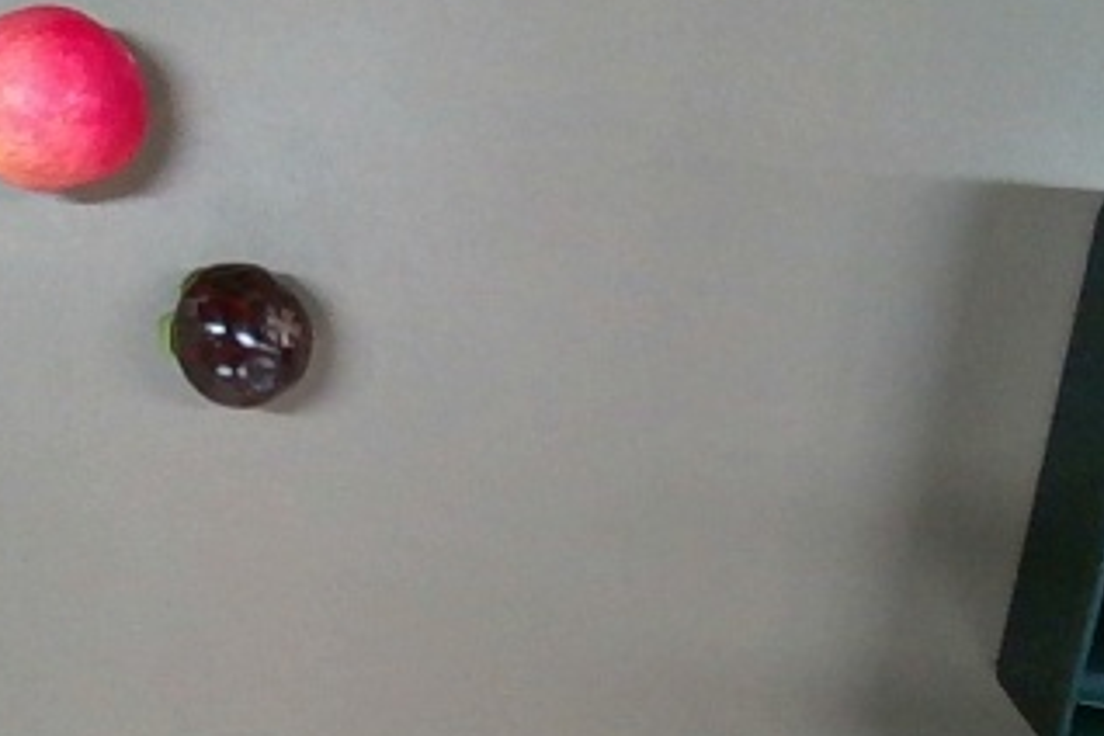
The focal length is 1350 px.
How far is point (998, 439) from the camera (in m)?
0.586
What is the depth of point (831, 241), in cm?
58.0
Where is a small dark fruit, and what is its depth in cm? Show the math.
Location: (244, 331)
Endpoints: (180, 306), (304, 368)
Span in the image = √((304 - 180)² + (368 - 306)²) = 139 px
Physical span ≈ 5.7 cm
Depth = focal length × physical span / span in the image = 1350 × 5.7 / 139 = 55.4 cm
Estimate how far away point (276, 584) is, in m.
0.617
